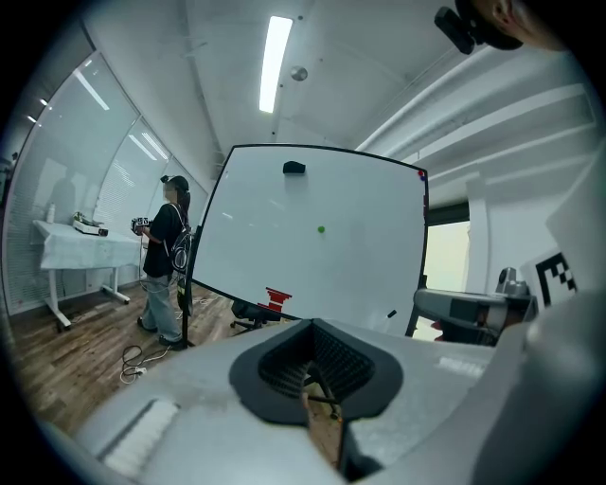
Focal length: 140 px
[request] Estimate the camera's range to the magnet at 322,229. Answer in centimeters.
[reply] I'd say 64.6 cm.
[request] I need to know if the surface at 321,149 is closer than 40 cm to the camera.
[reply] No.
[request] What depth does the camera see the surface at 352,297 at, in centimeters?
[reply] Approximately 58.8 cm.
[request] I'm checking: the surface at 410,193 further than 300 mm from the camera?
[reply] Yes.
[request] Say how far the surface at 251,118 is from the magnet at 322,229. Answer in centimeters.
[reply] My estimate is 305.4 cm.
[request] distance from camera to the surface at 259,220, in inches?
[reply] It's roughly 27.2 in from the lens.
